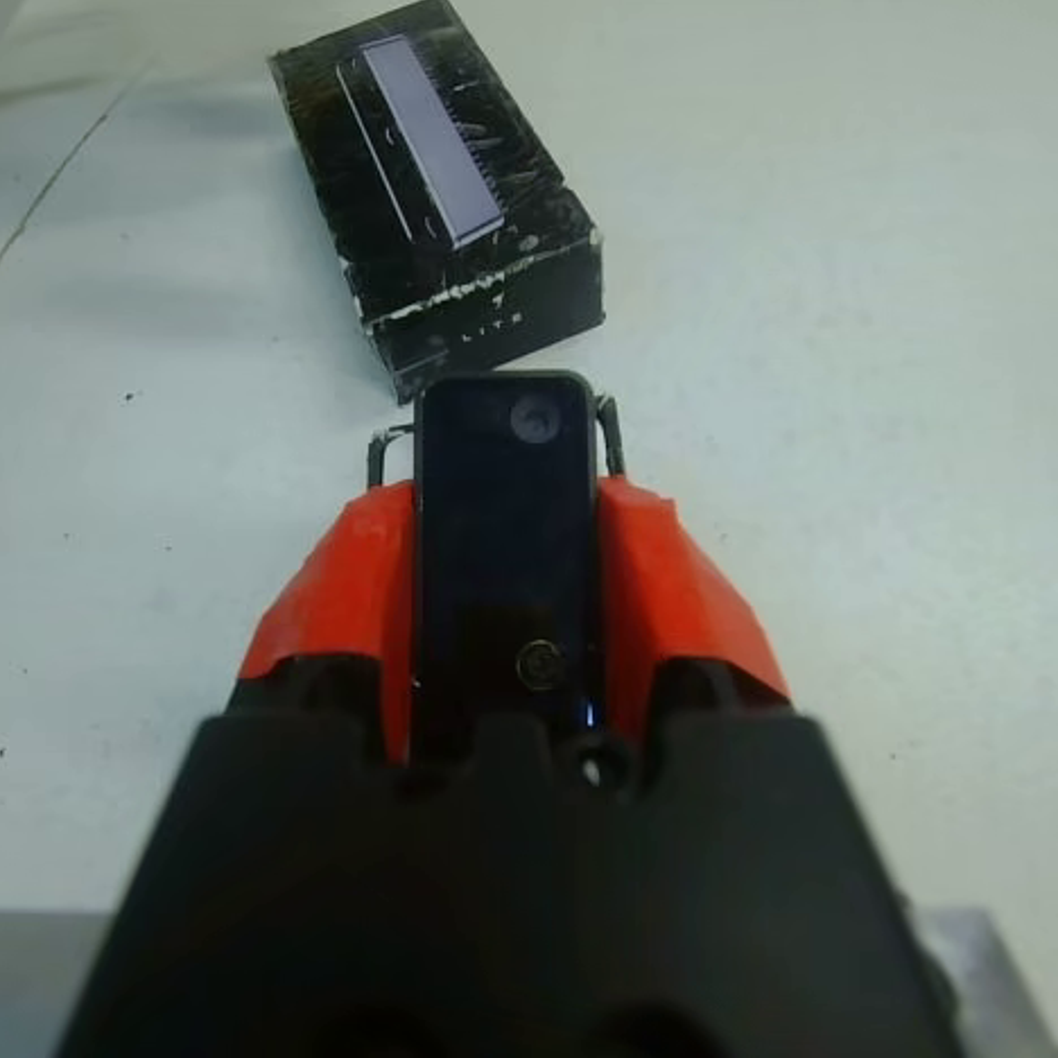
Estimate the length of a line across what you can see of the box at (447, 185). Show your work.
Real span ≈ 5.0 cm
Endpoints: (331, 231), (544, 148)
Apparent span = √((544 - 331)² + (231 - 148)²) = 229 px
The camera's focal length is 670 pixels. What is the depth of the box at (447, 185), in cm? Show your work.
Distance from the camera = focal length · real span / apparent span = 670 · 5.0 / 229 = 14.6 cm
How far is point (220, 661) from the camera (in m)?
0.14
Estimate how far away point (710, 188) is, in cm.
17.1
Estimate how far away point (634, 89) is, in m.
0.19
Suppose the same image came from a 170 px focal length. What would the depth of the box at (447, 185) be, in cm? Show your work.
Distance from the camera = focal length · real span / apparent span = 170 · 5.0 / 229 = 3.7 cm
